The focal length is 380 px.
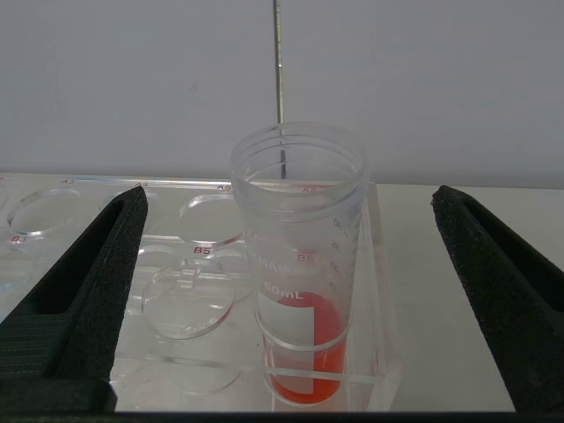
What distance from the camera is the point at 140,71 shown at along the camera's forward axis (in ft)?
0.805

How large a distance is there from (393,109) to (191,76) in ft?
0.444

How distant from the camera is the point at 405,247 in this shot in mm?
235

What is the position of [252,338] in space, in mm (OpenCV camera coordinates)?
(-15, 63, 189)

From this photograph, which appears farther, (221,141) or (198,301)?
(221,141)

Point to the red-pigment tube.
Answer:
[302,276]

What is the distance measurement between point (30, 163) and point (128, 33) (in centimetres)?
15.4

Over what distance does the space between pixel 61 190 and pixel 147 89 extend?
107 mm

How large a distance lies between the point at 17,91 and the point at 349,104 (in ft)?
0.776

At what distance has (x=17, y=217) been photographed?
0.261 metres

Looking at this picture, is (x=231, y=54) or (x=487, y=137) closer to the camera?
(x=231, y=54)

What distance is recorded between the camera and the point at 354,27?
22.1 cm

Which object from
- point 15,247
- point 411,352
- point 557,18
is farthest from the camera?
point 15,247

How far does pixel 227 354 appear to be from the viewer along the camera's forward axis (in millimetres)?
186

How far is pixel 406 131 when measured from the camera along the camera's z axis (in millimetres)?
263

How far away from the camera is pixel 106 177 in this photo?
0.959 feet

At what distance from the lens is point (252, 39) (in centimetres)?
22.8

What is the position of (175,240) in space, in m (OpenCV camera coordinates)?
(-0.067, 0.018, 0.235)
